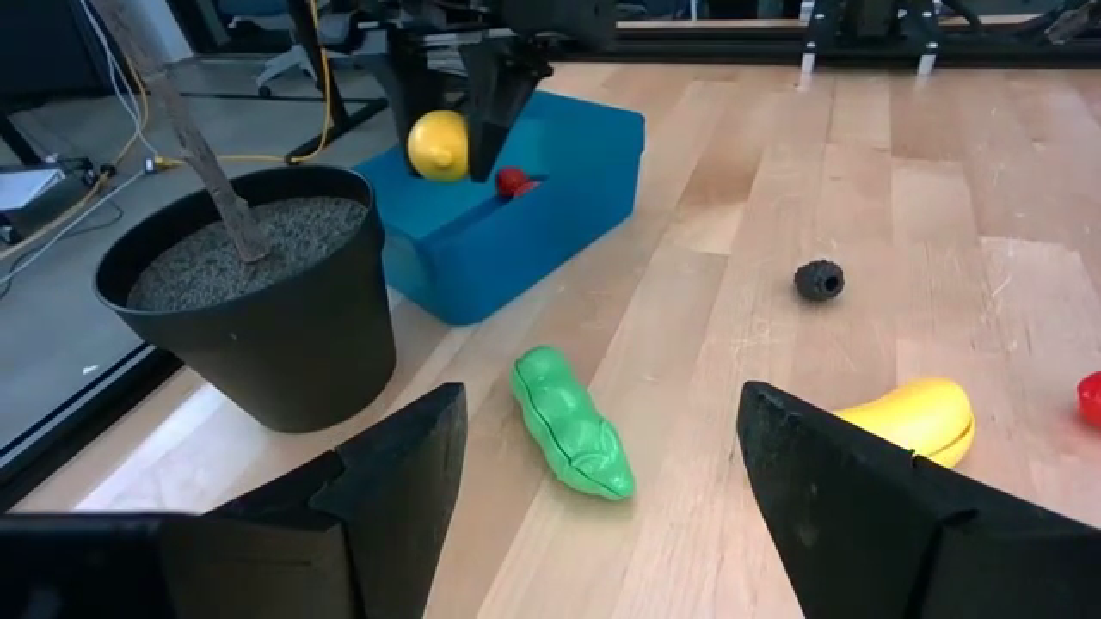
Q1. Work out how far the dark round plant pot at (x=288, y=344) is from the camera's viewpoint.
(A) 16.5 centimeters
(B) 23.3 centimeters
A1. (B)

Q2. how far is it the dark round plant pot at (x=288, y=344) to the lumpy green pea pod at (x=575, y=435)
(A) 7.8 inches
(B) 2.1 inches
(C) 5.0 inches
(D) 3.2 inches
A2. (C)

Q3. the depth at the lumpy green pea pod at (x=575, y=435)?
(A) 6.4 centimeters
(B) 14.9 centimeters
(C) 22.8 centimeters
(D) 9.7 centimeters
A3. (C)

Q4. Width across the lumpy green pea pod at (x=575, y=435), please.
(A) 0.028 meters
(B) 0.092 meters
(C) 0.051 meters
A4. (A)

